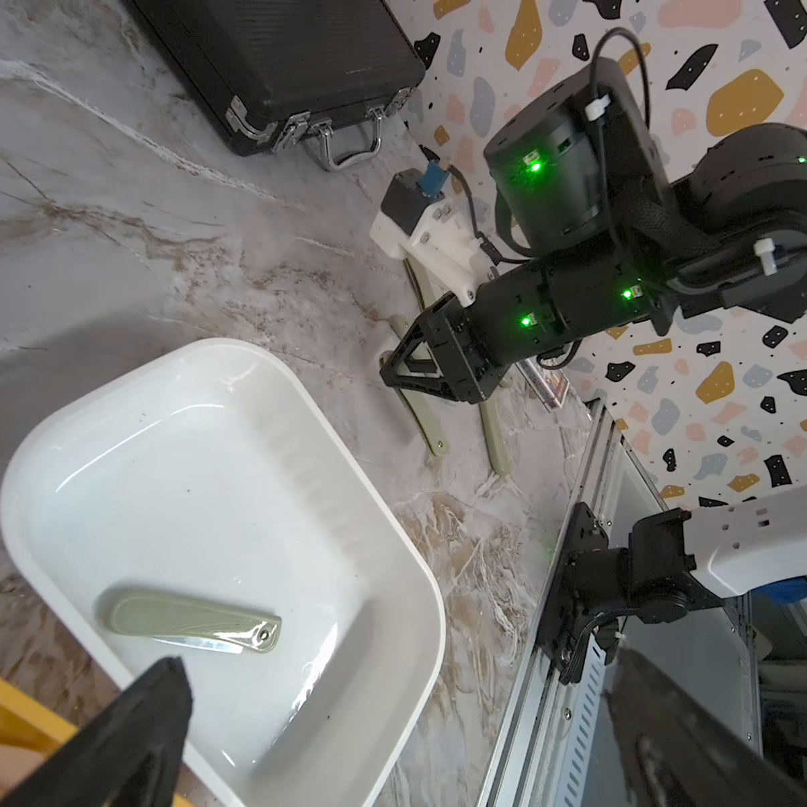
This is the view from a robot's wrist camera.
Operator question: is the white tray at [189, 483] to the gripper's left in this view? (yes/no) yes
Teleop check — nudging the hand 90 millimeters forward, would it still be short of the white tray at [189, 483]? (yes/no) yes
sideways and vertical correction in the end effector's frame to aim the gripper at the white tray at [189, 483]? left by 133 millimeters, down by 75 millimeters
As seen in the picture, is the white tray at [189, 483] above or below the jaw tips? above
